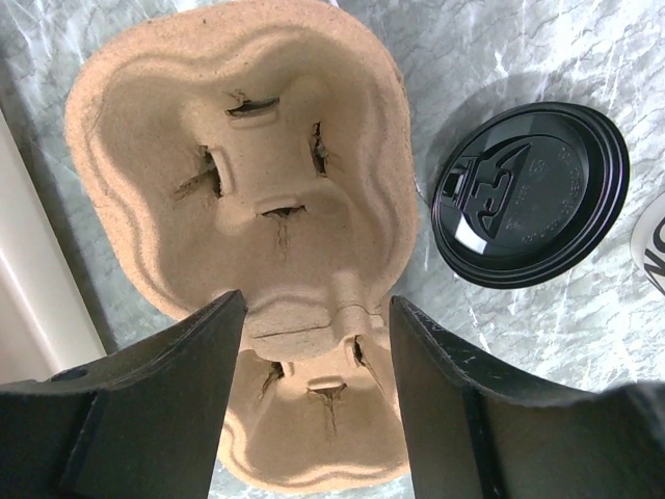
From the tips of the fingers, how far is it to the white paper cup in mm?
Answer: 176
the lid less than 200 millimetres from the end effector fingertips
(yes/no)
Answer: Yes.
